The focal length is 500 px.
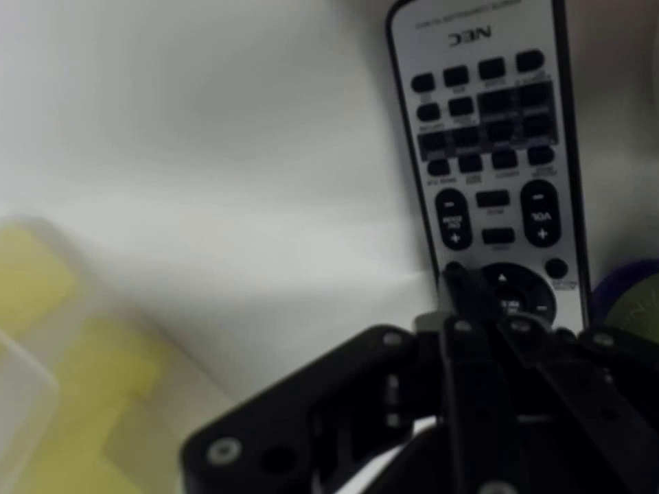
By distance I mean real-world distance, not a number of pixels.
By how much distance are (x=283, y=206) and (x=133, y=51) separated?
0.065 m

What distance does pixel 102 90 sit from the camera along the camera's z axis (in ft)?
0.534

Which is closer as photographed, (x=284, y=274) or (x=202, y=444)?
(x=202, y=444)

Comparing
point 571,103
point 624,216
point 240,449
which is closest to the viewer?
point 240,449

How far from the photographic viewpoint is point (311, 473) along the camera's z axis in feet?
0.291

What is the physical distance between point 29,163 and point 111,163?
0.025 metres

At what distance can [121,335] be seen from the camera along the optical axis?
180 mm

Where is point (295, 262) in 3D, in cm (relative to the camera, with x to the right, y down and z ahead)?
(-1.2, 0.6, 18.4)

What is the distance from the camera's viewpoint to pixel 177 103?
164 mm

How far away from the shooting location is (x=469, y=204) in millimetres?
163

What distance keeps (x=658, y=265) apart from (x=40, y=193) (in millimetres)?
224

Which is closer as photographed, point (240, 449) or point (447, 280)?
point (240, 449)

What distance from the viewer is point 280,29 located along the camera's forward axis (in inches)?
6.23

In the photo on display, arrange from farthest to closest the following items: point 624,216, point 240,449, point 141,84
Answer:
point 624,216, point 141,84, point 240,449

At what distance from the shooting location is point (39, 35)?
0.515ft

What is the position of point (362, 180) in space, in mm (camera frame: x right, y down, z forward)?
(12, -23, 174)

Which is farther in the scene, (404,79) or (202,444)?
(404,79)

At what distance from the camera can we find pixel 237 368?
197mm

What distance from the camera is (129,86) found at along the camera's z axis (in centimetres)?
16.2

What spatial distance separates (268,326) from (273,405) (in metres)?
0.094

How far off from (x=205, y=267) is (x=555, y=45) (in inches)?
5.24

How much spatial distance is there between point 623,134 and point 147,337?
0.610 feet

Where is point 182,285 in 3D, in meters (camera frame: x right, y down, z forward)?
(-0.052, 0.014, 0.185)
